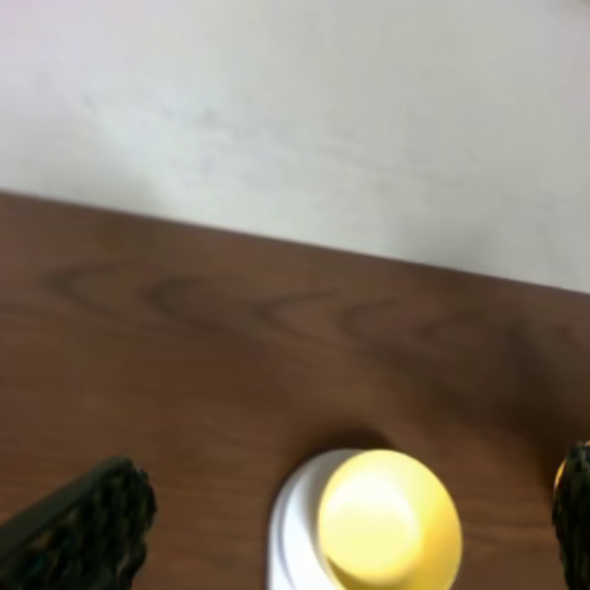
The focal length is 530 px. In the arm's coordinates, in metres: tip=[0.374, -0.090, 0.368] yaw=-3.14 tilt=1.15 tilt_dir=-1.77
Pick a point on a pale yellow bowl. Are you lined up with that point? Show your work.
Pale yellow bowl: at (390, 530)
Spot straight below the gripper: below the picture
Error right in the picture ≈ 0.182 m
Error up in the picture ≈ 0.084 m
Picture right, in the arm's axes = (cos(yaw), sin(yaw)) = (cos(-3.14), sin(-3.14)) = (-1.000, -0.002)
Picture up, in the arm's axes = (-sin(yaw), cos(yaw)) = (0.002, -1.000)
Move = error right × picture right + error up × picture up = 0.182 × (-1.000, -0.002) + 0.084 × (0.002, -1.000) = (-0.182, -0.084) m
Target = tip + move = (0.374, -0.090) + (-0.182, -0.084) = (0.192, -0.174) m
Distance to move = √((-0.182)² + (-0.084)²) = 0.200 m
Lined up (within 0.02 m)? 0.200 ≥ 0.02, so no
